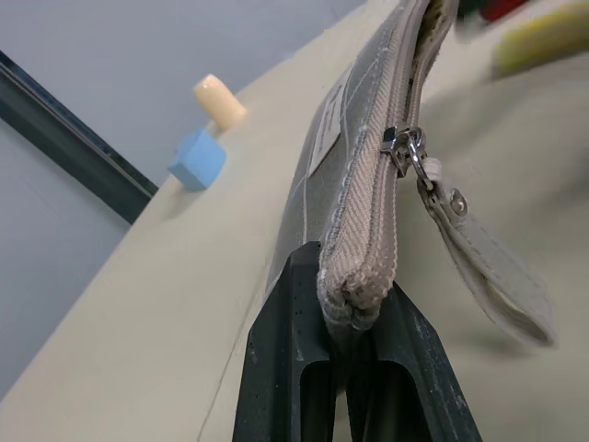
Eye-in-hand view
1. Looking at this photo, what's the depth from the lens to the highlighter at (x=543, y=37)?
8.4 in.
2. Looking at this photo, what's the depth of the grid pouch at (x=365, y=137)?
3.6 in.
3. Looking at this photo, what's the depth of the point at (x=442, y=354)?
2.5 in.
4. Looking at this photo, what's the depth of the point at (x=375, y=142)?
3.5 in.
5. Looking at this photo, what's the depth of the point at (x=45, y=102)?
28.1 in.
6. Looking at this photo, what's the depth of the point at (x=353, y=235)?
2.6 in.
